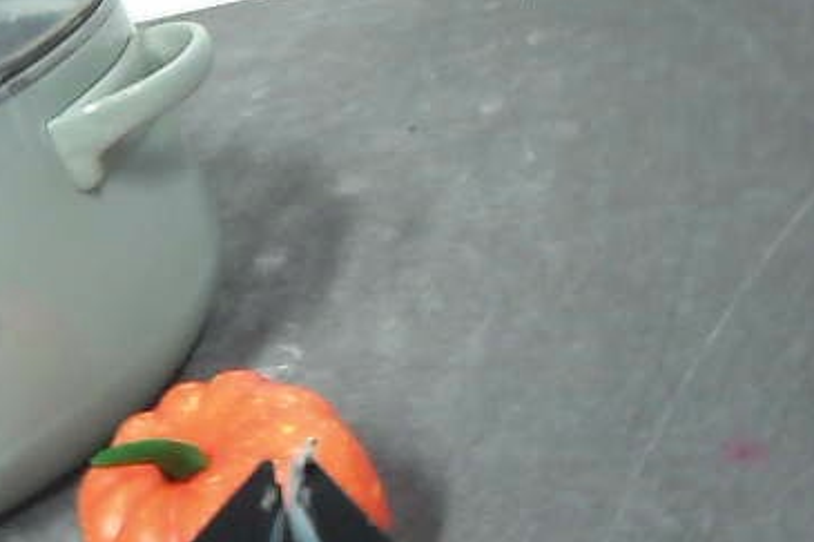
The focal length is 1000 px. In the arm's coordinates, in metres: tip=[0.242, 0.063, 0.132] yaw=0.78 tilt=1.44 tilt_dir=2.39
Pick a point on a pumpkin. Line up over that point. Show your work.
Pumpkin: pixel (201, 494)
Where the gripper would land: below the picture
Offset right in the picture ~ -0.042 m
Offset up in the picture ~ 0.090 m
Picture right, in the arm's axes = (cos(yaw), sin(yaw)) = (cos(0.78), sin(0.78)) = (0.711, 0.703)
Picture up, in the arm's axes = (-sin(yaw), cos(yaw)) = (-0.703, 0.711)
Move = offset right * picture right + offset up * picture up = -0.042 * (0.711, 0.703) + 0.090 * (-0.703, 0.711) = (-0.093, 0.034) m
Goal = tip + move = (0.242, 0.063) + (-0.093, 0.034) = (0.149, 0.097) m
Distance to move = sqrt((-0.093)**2 + 0.034**2) = 0.099 m
Lined up already (within 0.02 m)? 0.099 >= 0.02, so no
